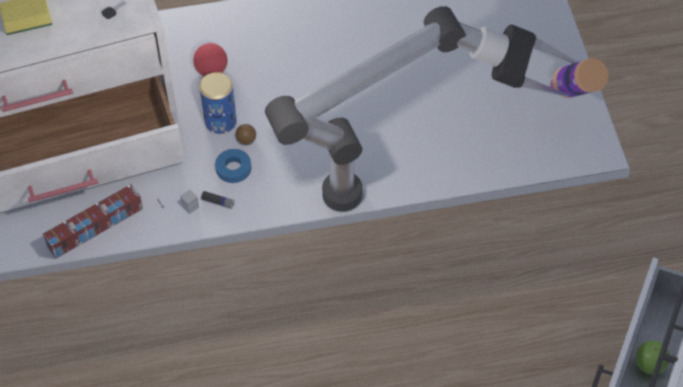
I'd like the distance from the camera to the ball seen at <246, 134>. In meters, please.
=> 3.01
Depth reading at the battery seen at <217, 199>? In meters, please.
=> 2.95
distance from the point at <268, 135> to the ball seen at <246, 134>? In meters, please.
=> 0.06
Which is nearer to the camera, would you say: the block seen at <189, 201> or the point at <443, 274>?
=> block seen at <189, 201>
What's the depth of the point at <478, 358> in this frame? In meters, please.
=> 3.45
